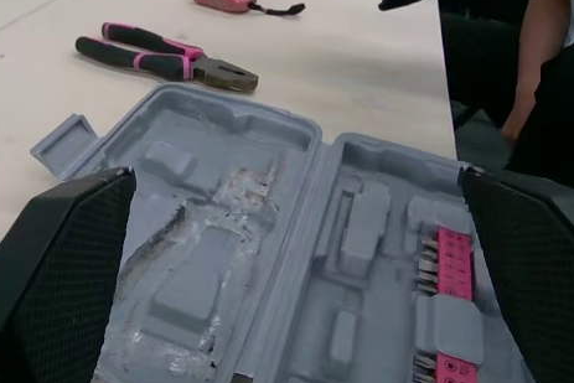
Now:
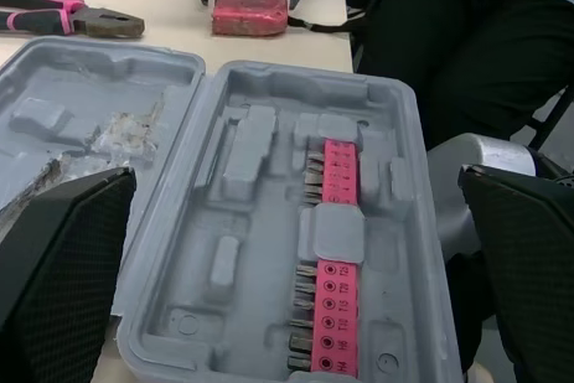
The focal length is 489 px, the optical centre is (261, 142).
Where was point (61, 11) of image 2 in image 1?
[183, 58]
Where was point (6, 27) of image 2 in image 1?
[132, 66]
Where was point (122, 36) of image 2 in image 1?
[236, 89]
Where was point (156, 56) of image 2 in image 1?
[275, 116]
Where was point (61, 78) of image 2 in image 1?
[184, 124]
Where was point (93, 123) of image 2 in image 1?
[216, 175]
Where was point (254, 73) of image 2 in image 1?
[367, 148]
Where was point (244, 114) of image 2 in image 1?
[358, 188]
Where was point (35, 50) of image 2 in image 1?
[163, 94]
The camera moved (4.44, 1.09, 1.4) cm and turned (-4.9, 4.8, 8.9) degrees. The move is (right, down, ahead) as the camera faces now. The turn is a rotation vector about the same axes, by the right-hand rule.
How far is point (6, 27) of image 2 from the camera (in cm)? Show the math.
Match in image 1: (132, 66)
Lens distortion: small
With the camera's turn undone = (132, 66) rotated by (4.9, -4.8, -8.9) degrees = (71, 45)
Parallax in x = 71 - 6 = 65 px
Pixels from centre = 71 - 261 = -190 px
Depth = (focal length · move right - pixels from centre · move ahead) / parallax = (489 · 4.44 - (-190) · 1.4) / 65 = (2171.16 - (-266)) / 65 = 2437.16 / 65 = 37.5 cm
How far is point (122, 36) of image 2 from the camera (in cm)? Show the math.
Match in image 1: (236, 89)
Lens distortion: small
With the camera's turn undone = (236, 89) rotated by (4.9, -4.8, -8.9) degrees = (183, 54)
Parallax in x = 183 - 122 = 61 px
Pixels from centre = 183 - 261 = -78 px
Depth = (focal length · move right - pixels from centre · move ahead) / parallax = (489 · 4.44 - (-78) · 1.4) / 61 = (2171.16 - (-109.2)) / 61 = 2280.36 / 61 = 37.4 cm
